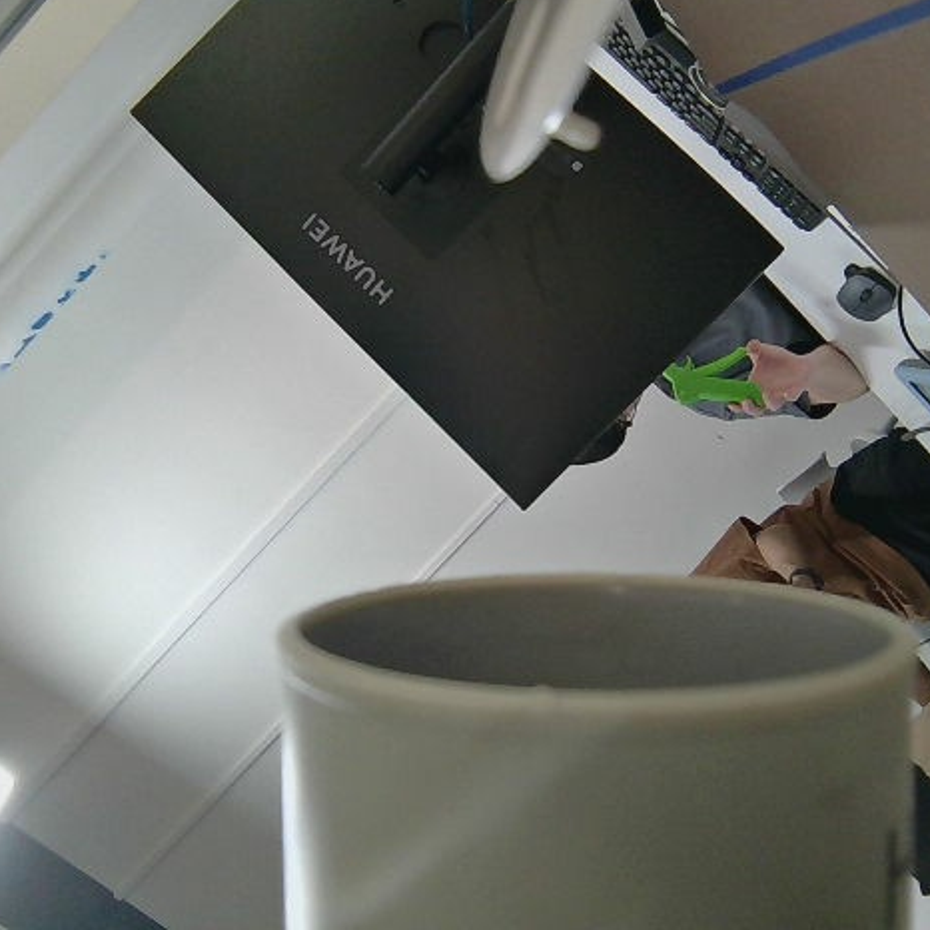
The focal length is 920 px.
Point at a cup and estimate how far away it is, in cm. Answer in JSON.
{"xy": [519, 751], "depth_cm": 9.0}
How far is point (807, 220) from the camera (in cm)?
104.8
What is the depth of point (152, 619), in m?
2.690
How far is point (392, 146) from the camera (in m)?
0.734
